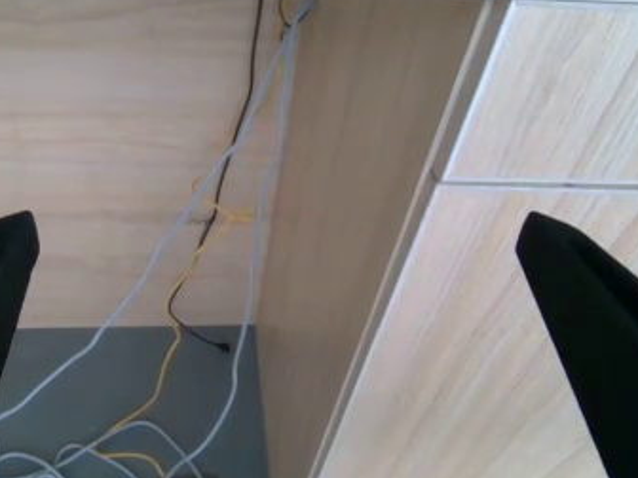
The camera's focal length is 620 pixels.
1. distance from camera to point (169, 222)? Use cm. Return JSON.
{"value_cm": 105.7}
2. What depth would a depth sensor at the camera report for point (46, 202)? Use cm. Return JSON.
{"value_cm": 99.5}
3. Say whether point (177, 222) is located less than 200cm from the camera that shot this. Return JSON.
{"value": true}
